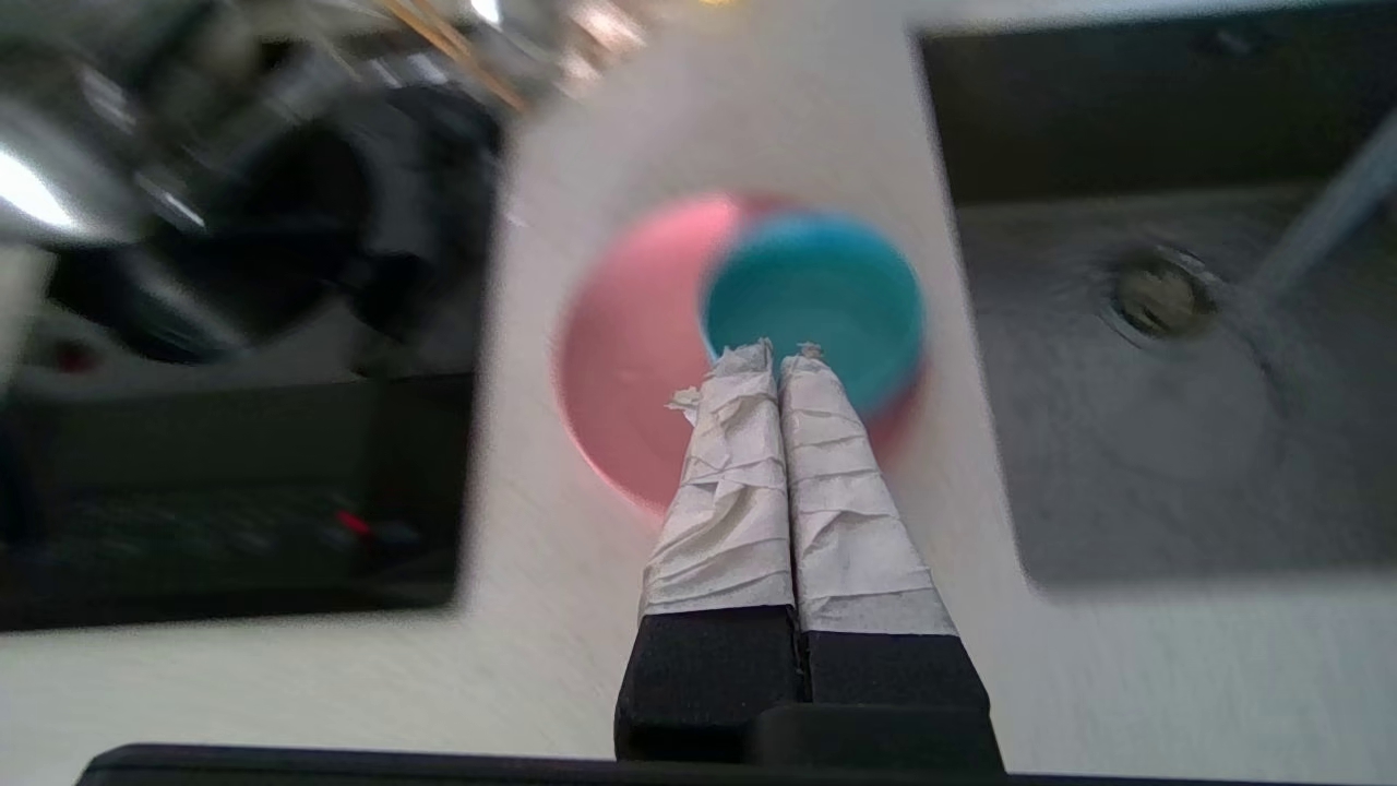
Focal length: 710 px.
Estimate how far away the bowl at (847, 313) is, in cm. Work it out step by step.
Physical span ≈ 11.6 cm
Edge pixels: (715, 265), (922, 340)
Span in the image = sqrt((922 - 715)^2 + (340 - 265)^2) = 220 px
Distance from the camera = focal length * physical span / span in the image = 710 * 11.6 / 220 = 37.4 cm
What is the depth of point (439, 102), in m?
0.524
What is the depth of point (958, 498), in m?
0.385
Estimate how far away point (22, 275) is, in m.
0.493
